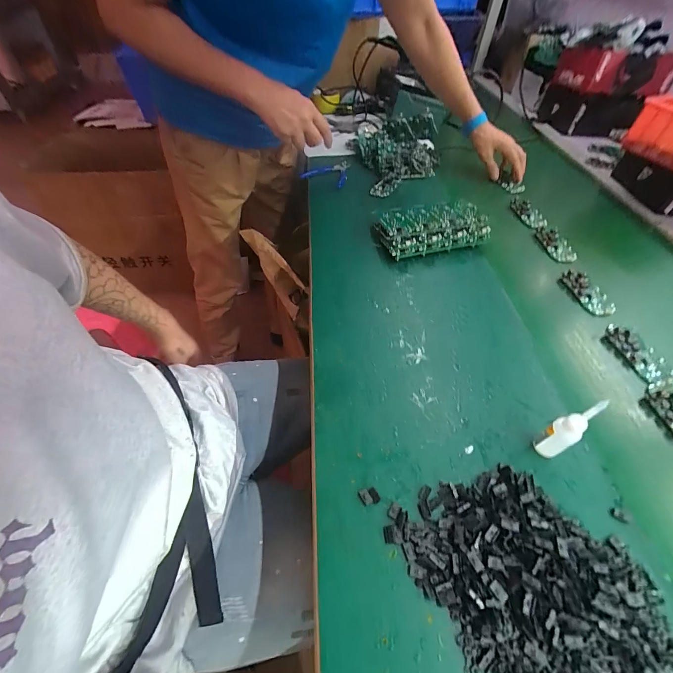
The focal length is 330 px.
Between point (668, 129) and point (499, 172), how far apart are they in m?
0.287

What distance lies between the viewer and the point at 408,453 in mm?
343

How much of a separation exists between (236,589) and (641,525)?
41.9cm

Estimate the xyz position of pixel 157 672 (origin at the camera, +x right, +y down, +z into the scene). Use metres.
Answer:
(-0.180, 0.337, 0.328)

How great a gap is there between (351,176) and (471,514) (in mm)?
717

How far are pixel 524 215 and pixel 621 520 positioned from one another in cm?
56.0

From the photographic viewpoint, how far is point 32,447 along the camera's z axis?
0.168 m

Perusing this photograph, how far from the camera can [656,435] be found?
377mm

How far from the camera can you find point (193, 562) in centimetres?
35.0

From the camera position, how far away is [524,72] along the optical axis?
3.509ft

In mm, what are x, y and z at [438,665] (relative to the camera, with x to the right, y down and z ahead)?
(75, 243, 242)

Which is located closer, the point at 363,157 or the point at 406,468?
the point at 406,468

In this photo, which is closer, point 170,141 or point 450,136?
point 170,141

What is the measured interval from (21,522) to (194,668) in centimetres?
32.3

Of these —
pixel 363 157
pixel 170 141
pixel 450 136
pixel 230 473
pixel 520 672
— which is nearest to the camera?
pixel 520 672

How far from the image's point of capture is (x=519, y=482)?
1.043 ft

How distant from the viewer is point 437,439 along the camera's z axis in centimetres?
35.4

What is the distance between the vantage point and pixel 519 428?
36.3cm

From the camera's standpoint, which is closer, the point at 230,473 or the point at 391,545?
the point at 391,545

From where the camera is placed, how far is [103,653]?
309mm

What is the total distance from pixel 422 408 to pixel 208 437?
0.831ft

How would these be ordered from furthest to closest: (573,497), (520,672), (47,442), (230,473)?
(230,473)
(573,497)
(520,672)
(47,442)

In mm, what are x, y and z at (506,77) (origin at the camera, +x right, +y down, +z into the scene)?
(673, -1020, 1290)
